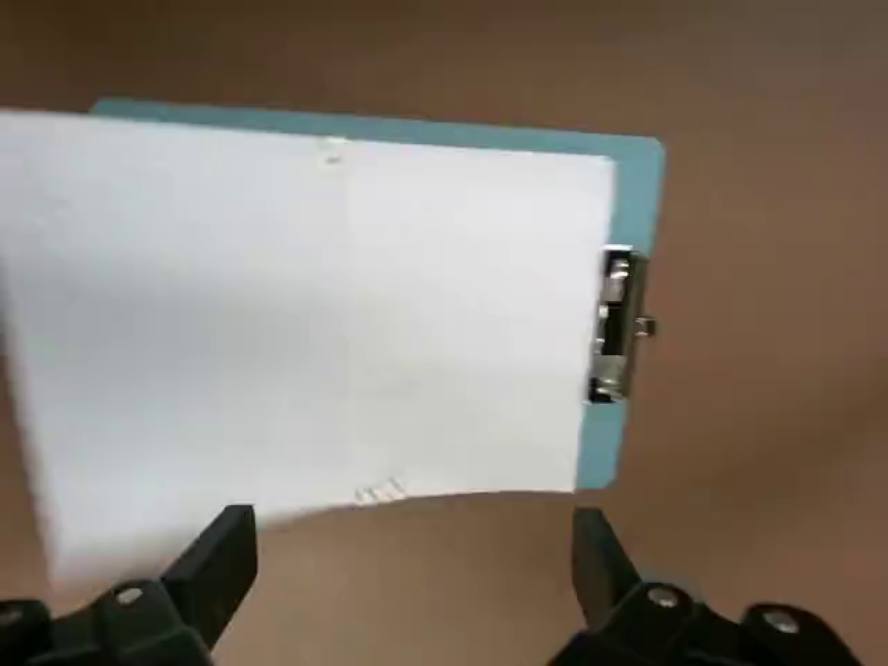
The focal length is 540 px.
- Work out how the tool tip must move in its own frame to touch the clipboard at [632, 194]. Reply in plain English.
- It's 11.2 cm right, 11.4 cm up and 16.9 cm forward.
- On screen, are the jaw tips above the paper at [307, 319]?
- No.
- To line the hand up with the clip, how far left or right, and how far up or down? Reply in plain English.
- Move 10.5 cm right and 3.8 cm up.
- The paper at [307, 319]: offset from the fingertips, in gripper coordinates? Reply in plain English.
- In the tool frame, the offset from the fingertips to the paper at [307, 319] is 7.4 cm left, 4.3 cm up and 15.9 cm forward.
